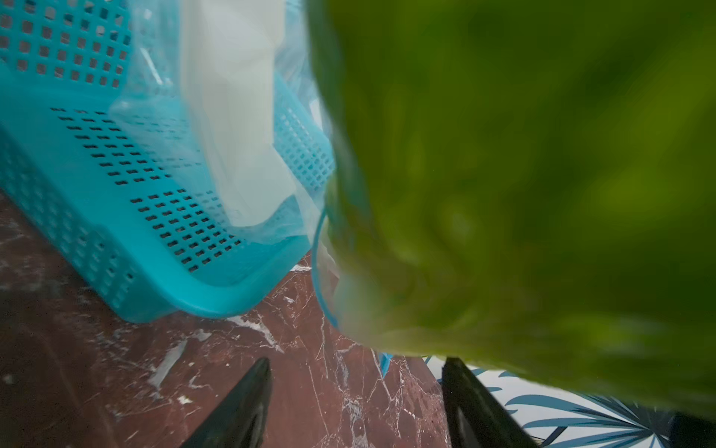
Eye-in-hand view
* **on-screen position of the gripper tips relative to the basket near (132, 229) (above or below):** below
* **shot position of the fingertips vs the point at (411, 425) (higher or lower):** higher
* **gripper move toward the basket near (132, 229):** 93 mm left; 39 mm up; 29 mm forward
